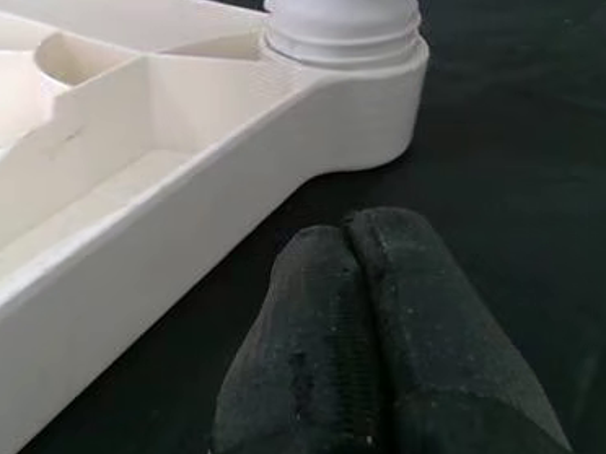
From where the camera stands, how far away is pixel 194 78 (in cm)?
22.5

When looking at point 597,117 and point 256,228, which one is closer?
point 256,228

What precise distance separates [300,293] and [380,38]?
16.8 centimetres

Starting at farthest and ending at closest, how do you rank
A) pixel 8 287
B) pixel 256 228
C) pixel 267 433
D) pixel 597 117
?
pixel 597 117 > pixel 256 228 > pixel 8 287 > pixel 267 433

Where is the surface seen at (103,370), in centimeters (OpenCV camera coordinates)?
(-4.7, 3.4, 15.8)

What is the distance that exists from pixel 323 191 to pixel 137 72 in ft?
0.250

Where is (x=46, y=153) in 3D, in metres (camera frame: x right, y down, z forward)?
(-0.076, -0.022, 0.194)

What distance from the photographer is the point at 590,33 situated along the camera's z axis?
411 millimetres

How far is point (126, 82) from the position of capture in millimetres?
217

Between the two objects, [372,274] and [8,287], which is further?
[8,287]

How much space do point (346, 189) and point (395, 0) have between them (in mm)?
68

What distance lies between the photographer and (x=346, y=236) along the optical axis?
9.0cm

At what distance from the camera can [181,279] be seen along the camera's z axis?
0.596 ft

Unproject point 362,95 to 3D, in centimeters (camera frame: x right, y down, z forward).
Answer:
(2.1, -4.6, 22.7)

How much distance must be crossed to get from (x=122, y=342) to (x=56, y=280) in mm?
34

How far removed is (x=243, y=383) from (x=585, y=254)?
191 millimetres

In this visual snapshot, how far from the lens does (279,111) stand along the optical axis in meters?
0.192

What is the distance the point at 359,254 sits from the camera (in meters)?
0.082

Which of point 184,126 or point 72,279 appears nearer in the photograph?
point 72,279

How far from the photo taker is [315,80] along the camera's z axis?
21.2 cm

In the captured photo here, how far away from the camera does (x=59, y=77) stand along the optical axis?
0.233 meters

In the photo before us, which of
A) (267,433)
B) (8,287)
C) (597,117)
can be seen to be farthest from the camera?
(597,117)
